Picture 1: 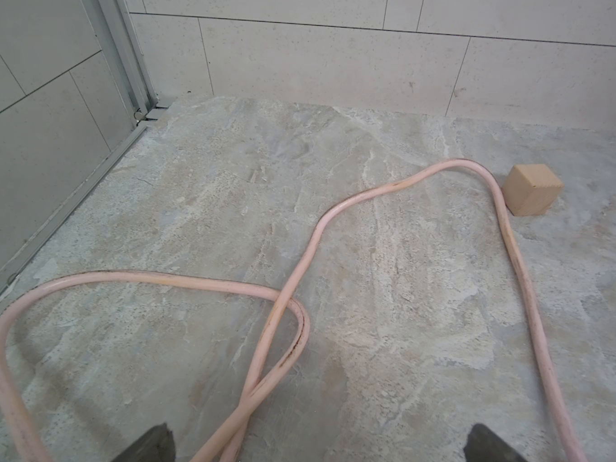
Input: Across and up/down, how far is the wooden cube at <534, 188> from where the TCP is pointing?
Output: Right 17.0cm and up 2.8cm
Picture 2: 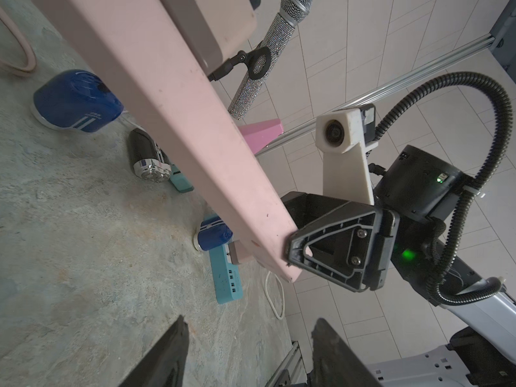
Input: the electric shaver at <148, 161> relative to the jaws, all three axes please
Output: Left 14.0cm, up 0.2cm and forward 22.6cm
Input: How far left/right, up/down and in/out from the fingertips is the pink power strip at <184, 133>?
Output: Left 3.0cm, up 7.0cm and forward 3.9cm
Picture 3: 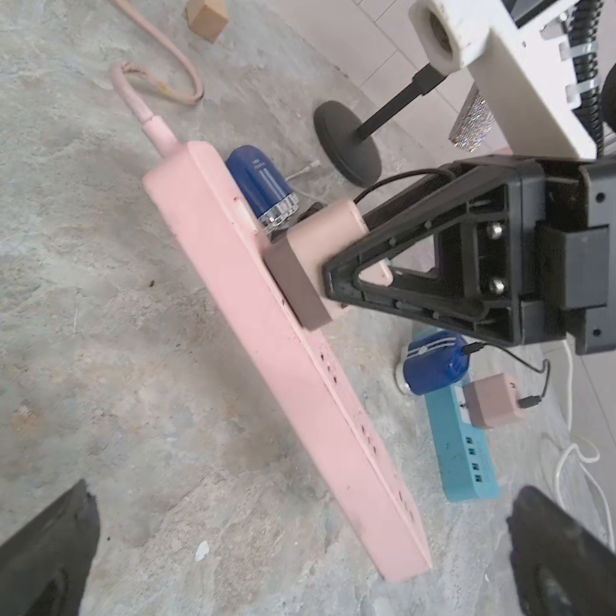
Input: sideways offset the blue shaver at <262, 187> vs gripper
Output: Left 3.3cm
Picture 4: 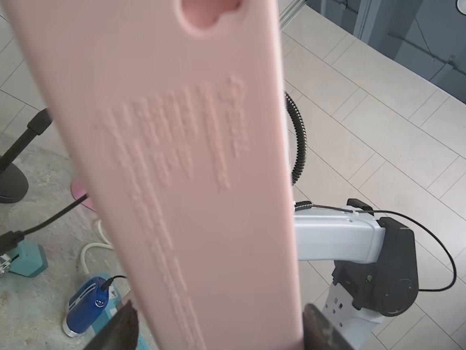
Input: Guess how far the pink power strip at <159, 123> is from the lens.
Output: 5.1cm
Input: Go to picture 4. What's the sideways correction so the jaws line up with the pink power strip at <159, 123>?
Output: Left 1.2cm
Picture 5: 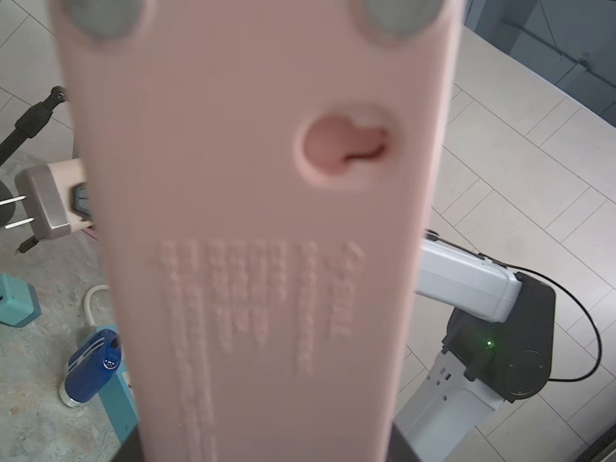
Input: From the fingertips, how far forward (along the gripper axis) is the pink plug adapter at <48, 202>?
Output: 13.2cm
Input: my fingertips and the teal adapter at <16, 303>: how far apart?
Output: 36.8cm
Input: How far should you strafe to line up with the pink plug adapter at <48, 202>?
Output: Left 14.0cm
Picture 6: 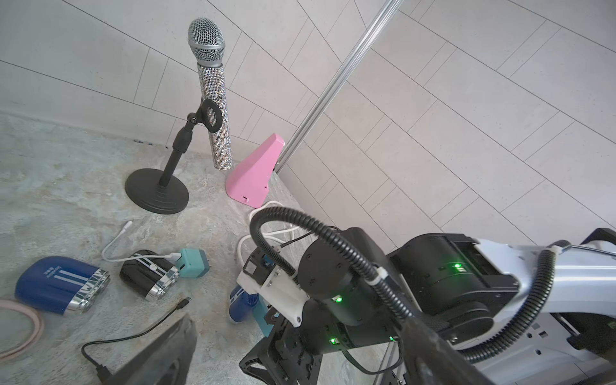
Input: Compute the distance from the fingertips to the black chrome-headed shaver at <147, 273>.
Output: 32.0cm
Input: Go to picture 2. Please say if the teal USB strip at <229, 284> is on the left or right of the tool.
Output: Left
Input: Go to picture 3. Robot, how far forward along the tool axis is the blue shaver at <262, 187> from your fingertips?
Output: 26.9cm
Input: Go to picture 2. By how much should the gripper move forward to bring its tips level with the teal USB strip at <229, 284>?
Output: 22.0cm
